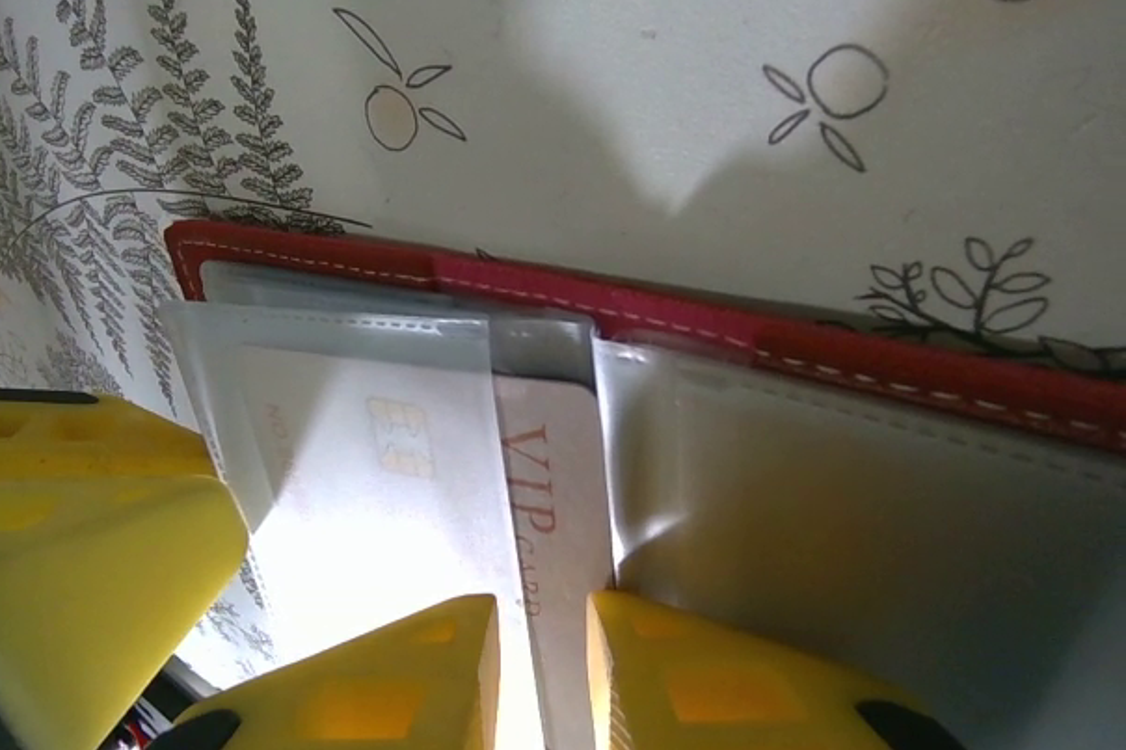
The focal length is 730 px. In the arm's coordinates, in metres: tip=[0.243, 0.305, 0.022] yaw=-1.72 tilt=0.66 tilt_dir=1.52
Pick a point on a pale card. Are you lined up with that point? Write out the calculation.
Pale card: at (551, 503)
Where the gripper would land if it went straight down: (563, 608)
Error right in the picture ≈ -0.002 m
Error up in the picture ≈ 0.017 m
Picture right, in the arm's axes = (cos(yaw), sin(yaw)) = (cos(-1.72), sin(-1.72)) = (-0.149, -0.989)
Picture up, in the arm's axes = (-sin(yaw), cos(yaw)) = (0.989, -0.149)
Move = error right × picture right + error up × picture up = -0.002 × (-0.149, -0.989) + 0.017 × (0.989, -0.149) = (0.017, -0.001) m
Target = tip + move = (0.243, 0.305) + (0.017, -0.001) = (0.260, 0.304) m
Length of the move = √(0.017² + (-0.001)²) = 0.017 m
Lined up (within 0.02 m)? 0.017 < 0.02, so yes
